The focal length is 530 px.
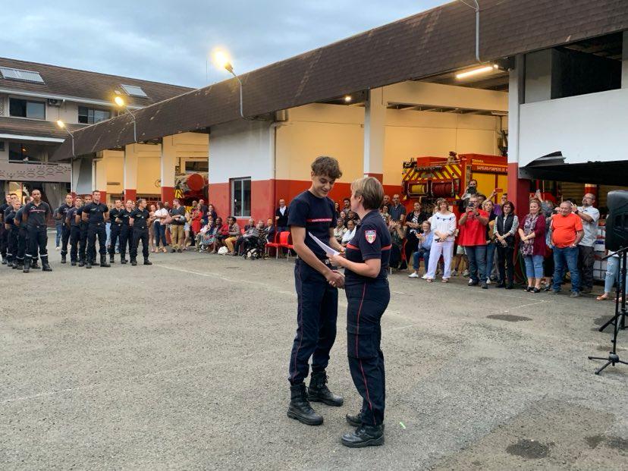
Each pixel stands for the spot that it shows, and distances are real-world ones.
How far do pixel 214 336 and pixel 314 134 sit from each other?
12.5 meters

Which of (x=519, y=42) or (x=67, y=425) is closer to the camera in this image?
(x=67, y=425)

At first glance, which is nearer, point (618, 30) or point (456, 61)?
point (618, 30)

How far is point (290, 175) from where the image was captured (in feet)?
60.5

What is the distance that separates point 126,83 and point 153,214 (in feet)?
98.0

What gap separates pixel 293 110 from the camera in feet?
59.2

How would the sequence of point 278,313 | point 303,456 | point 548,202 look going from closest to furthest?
point 303,456 < point 278,313 < point 548,202

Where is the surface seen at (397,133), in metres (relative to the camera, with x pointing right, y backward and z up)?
(2.89, -18.56, 3.53)

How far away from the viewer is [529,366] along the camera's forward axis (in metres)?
5.67

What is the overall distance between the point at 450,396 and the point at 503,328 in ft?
10.0

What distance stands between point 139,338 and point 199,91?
51.4 ft

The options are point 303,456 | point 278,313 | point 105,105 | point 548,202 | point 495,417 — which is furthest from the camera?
point 105,105

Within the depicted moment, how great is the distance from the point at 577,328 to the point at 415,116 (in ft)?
41.3

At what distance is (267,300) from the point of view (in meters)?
9.60

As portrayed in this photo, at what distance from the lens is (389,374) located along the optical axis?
5.39 meters

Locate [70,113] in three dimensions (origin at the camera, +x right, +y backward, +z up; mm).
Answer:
(-18514, -40656, 9300)

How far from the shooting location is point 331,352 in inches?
244

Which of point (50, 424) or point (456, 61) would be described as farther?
point (456, 61)

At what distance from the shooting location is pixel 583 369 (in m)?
5.58

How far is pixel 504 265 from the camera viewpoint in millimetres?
11359

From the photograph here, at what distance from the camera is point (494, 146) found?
20.0 m

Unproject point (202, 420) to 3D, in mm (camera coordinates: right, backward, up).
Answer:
(-879, -4223, -1464)

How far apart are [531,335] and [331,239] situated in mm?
3897
